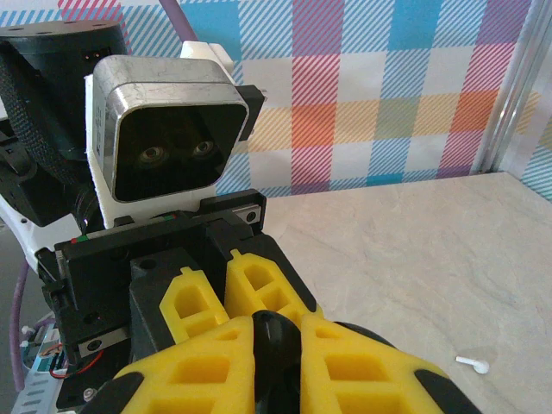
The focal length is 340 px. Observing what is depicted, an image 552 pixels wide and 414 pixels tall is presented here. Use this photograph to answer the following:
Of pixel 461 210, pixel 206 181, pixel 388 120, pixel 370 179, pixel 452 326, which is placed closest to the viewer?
pixel 206 181

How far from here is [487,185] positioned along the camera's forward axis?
2.276 feet

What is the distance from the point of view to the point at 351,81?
24.65 inches

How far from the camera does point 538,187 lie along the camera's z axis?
26.50 inches

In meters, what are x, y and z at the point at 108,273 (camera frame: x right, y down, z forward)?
(-0.061, 0.024, 0.125)

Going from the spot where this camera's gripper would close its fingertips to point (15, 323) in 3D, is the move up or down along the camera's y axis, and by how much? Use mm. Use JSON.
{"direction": "down", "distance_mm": 77}

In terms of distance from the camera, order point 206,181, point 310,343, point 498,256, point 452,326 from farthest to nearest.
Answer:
point 498,256
point 452,326
point 206,181
point 310,343

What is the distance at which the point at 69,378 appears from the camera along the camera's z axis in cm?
37.4

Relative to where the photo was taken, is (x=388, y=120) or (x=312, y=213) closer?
(x=312, y=213)

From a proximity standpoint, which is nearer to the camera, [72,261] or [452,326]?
[72,261]

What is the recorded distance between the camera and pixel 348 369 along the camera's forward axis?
71 mm

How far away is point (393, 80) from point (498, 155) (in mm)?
328

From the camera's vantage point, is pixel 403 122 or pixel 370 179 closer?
pixel 403 122

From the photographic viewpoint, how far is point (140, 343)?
0.114 meters

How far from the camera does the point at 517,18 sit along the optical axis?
61.4 cm

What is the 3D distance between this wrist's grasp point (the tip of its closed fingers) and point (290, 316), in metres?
0.032

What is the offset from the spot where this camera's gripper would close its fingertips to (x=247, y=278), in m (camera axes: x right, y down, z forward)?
(-0.011, -0.008, 0.040)

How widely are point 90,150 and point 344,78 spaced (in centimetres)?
58.3

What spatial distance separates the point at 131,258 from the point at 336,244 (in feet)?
1.521

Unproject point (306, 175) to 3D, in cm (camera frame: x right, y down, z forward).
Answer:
(7.4, -7.0, 73.0)

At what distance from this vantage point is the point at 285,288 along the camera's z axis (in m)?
0.130

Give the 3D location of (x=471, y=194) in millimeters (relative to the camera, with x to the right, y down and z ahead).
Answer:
(394, -27, 666)

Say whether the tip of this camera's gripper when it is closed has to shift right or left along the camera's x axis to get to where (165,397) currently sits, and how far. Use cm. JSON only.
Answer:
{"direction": "left", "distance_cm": 2.0}

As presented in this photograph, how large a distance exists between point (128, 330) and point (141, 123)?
10.5 centimetres

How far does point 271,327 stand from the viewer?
0.087 meters

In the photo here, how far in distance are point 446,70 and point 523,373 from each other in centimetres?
52.8

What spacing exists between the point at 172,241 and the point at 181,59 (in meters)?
0.068
